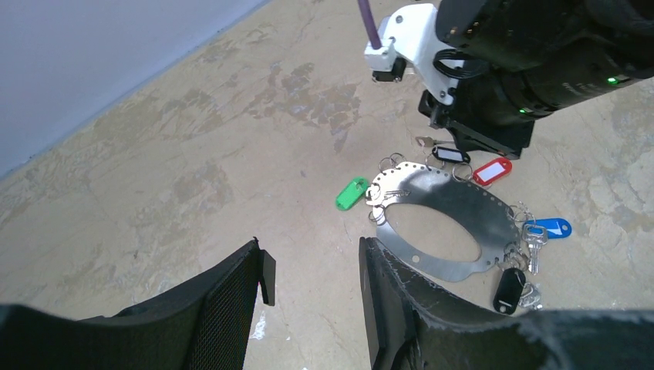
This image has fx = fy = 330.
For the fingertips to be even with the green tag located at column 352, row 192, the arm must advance 18.5 cm.
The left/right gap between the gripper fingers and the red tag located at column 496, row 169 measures 20.3 cm right.
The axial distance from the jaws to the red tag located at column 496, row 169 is 19.5 cm.
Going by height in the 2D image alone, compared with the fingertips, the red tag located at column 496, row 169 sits higher.
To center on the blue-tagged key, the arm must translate right.
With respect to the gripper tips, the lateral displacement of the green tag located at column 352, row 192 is 3.4 cm right.
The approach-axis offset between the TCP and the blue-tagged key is 11.9 cm.
